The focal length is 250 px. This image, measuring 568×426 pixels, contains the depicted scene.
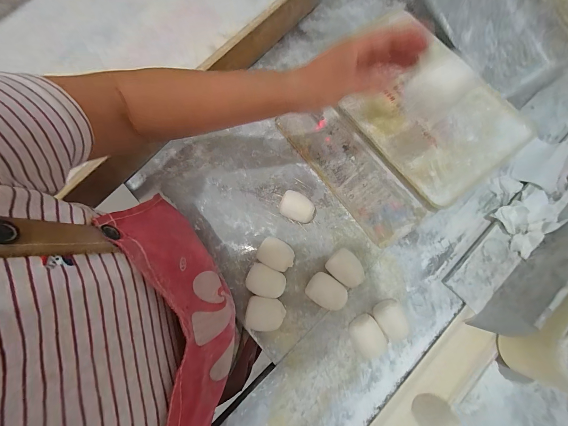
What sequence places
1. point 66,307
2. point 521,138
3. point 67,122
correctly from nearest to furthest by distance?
point 66,307 → point 67,122 → point 521,138

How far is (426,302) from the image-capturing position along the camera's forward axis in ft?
1.458

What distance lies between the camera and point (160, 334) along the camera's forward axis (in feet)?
0.842

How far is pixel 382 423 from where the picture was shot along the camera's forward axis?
394 millimetres

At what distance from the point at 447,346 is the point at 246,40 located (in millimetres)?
678

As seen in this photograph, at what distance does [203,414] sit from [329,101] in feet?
1.252

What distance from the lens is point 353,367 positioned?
16.43 inches

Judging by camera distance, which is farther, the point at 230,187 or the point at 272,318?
the point at 230,187

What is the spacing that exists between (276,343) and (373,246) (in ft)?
0.807

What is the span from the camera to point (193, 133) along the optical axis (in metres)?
0.331

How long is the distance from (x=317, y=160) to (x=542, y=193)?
16.57 inches

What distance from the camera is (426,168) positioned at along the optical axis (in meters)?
0.396

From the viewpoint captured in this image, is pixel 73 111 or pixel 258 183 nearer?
pixel 73 111

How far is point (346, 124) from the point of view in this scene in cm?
43.0

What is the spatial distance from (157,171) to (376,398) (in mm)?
568

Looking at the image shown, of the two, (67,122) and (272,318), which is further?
(272,318)

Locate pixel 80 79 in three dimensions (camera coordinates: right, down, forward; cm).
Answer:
(-21.7, -14.2, 26.4)

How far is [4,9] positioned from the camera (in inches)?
22.91

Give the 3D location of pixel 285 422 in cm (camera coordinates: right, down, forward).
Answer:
(0.3, 33.0, 39.4)

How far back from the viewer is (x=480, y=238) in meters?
0.466

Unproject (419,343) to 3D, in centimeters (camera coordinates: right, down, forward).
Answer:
(23.3, 22.5, 42.8)

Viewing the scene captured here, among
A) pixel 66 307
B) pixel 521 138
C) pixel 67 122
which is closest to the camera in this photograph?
pixel 66 307

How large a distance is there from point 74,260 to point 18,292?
0.040 m
